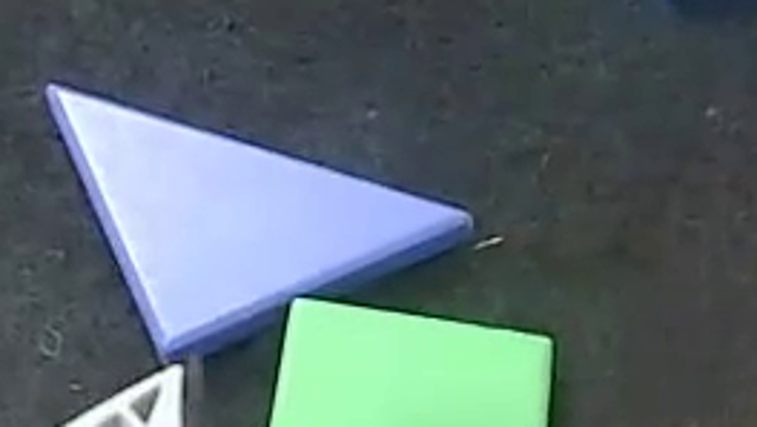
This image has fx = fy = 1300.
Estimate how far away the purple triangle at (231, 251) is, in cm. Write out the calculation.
Physical span ≈ 3.1 cm
Edges: (200, 353), (263, 148)
Apparent span = √((263 − 200)² + (353 − 148)²) = 214 px
Depth = focal length × physical span ÷ apparent span = 1300 × 3.1 ÷ 214 = 18.8 cm
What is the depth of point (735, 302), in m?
0.18
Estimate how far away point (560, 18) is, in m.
0.20
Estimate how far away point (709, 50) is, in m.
0.20
